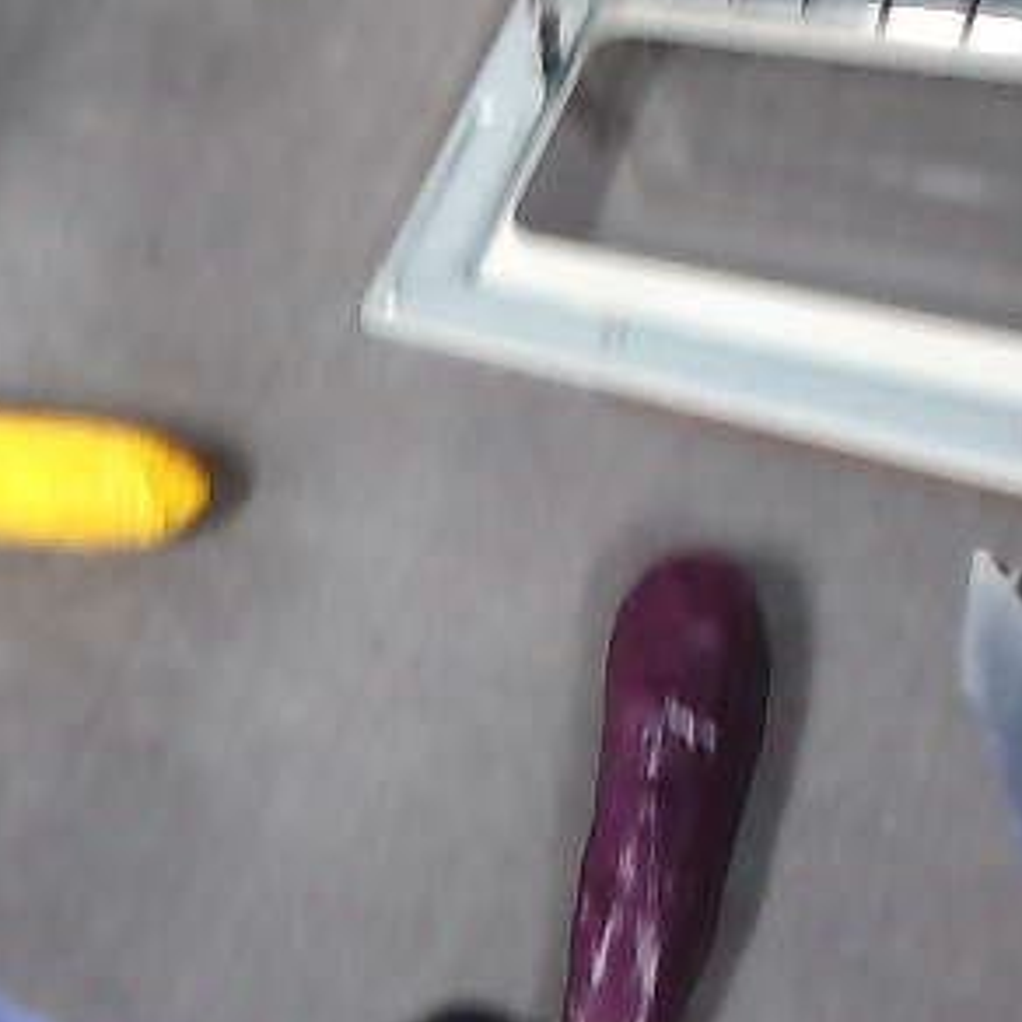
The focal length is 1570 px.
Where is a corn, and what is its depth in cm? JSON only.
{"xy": [29, 477], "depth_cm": 50.8}
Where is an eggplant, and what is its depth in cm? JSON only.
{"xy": [666, 810], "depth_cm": 39.7}
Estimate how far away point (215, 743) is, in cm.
48.9
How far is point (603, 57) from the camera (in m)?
0.560
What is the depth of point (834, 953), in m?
0.404
